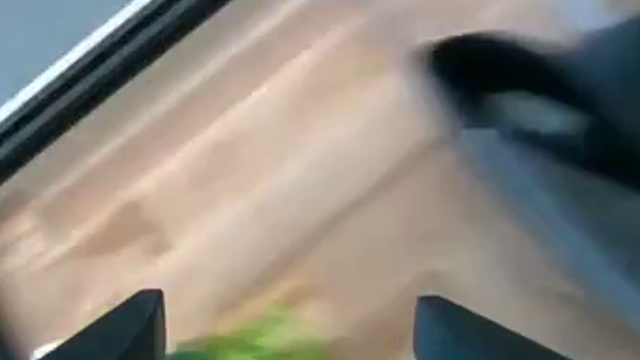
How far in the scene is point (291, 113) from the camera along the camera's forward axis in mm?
326

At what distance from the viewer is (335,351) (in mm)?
293

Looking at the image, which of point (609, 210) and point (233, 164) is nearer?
point (609, 210)

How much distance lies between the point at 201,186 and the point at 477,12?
0.553ft

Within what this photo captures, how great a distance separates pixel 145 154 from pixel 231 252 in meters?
0.075

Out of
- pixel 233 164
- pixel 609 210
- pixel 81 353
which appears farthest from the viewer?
pixel 233 164

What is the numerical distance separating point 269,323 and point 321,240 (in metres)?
0.049

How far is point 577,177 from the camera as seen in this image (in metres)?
0.288

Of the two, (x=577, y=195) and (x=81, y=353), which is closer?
(x=81, y=353)

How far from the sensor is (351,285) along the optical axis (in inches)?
11.81

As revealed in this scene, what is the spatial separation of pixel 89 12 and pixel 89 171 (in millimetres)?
1292

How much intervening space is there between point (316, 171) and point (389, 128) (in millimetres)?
43

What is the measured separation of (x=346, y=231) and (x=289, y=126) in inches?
2.51

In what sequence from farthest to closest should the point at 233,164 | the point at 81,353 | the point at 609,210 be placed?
the point at 233,164 > the point at 609,210 > the point at 81,353

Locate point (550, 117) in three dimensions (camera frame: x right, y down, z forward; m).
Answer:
(0.102, -0.028, 0.288)

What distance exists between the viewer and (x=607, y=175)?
28.7 centimetres

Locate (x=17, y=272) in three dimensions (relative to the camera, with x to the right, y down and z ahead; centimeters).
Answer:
(-17.0, 5.2, 32.2)

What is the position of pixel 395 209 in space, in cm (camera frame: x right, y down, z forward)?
(3.6, 1.5, 30.7)

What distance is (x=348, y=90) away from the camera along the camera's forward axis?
12.82 inches

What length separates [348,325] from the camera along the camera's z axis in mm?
295

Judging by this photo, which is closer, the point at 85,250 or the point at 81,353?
the point at 81,353

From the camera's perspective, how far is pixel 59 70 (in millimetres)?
334

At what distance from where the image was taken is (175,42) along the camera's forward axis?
34.5 cm
